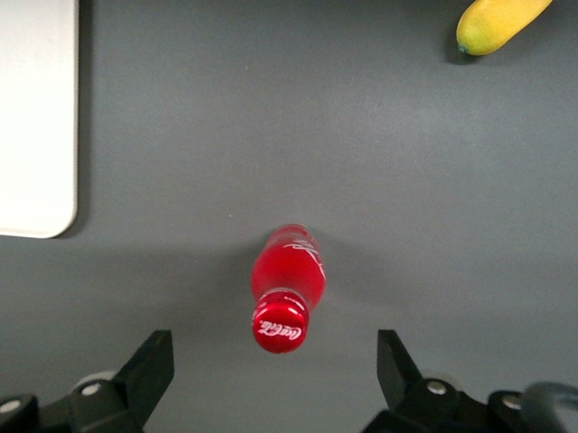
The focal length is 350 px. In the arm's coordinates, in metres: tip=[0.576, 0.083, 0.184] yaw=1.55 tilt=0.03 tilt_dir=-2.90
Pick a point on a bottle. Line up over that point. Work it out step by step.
Bottle: pixel (287, 275)
Where the gripper would land: (273, 323)
Error right in the image ~ 0.007 m
Error up in the image ~ 0.013 m
Image right, in the arm's axes = (cos(yaw), sin(yaw)) = (cos(1.55), sin(1.55)) = (0.021, 1.000)
Image up, in the arm's axes = (-sin(yaw), cos(yaw)) = (-1.000, 0.021)
Move = error right * image right + error up * image up = 0.007 * (0.021, 1.000) + 0.013 * (-1.000, 0.021) = (-0.013, 0.007) m
Target = tip + move = (0.576, 0.083) + (-0.013, 0.007) = (0.563, 0.090) m
Distance to move = sqrt((-0.013)**2 + 0.007**2) = 0.015 m
Already lined up (within 0.02 m)? 0.015 < 0.02, so yes
